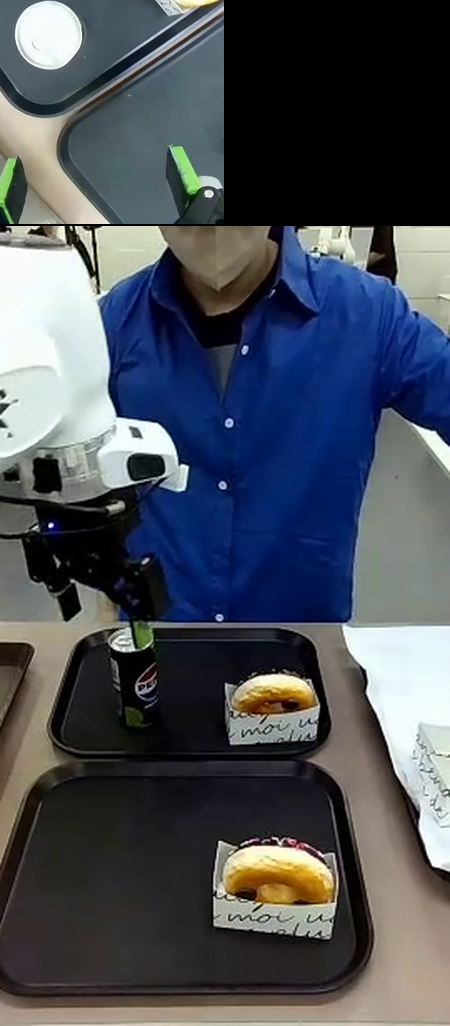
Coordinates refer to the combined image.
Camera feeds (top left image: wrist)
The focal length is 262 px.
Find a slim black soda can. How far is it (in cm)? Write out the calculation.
Location: (50, 34)
Opposite edges: (48, 1), (48, 69)
Span in the image = 69 - 1 = 68 px
Actual span ≈ 5.2 cm
Depth = focal length · actual span / span in the image = 262 · 5.2 / 68 = 20.0 cm
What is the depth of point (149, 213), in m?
0.355
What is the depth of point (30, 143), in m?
0.337
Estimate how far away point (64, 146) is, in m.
0.333
